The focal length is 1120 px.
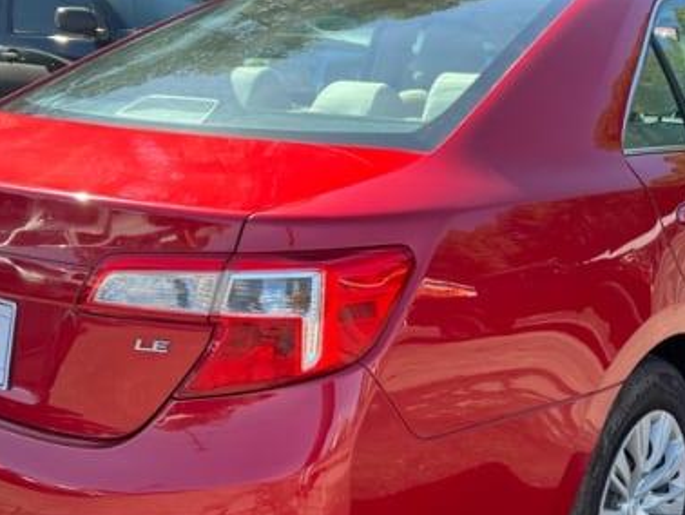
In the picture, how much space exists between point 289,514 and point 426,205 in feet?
2.01

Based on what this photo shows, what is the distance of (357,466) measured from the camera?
1.92m

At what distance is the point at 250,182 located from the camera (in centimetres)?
211

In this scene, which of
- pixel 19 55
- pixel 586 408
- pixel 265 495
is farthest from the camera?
pixel 19 55

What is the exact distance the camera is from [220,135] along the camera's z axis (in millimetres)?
2470

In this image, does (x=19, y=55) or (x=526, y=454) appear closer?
(x=526, y=454)

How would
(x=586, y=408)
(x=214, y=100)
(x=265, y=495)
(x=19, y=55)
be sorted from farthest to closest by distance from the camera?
1. (x=19, y=55)
2. (x=214, y=100)
3. (x=586, y=408)
4. (x=265, y=495)

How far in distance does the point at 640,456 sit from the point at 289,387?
43.0 inches

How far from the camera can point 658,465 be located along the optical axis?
2.70 m

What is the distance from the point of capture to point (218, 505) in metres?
1.93

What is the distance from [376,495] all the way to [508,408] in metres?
0.36

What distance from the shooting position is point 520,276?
2.20 meters

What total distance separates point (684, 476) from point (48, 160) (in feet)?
5.64

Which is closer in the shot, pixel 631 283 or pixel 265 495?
pixel 265 495

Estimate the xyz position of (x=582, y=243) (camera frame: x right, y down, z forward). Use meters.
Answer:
(0.51, -0.03, 2.35)

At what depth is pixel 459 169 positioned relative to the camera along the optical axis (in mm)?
2209

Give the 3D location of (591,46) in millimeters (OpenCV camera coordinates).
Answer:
(594, -501, 2655)

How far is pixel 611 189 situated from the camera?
2473mm

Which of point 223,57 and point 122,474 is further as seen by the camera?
point 223,57

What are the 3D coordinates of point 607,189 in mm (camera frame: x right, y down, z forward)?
(590, -151, 2462)

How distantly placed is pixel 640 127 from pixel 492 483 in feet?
3.35

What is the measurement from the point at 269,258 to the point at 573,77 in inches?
39.4

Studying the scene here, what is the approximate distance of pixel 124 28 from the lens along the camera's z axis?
350 inches
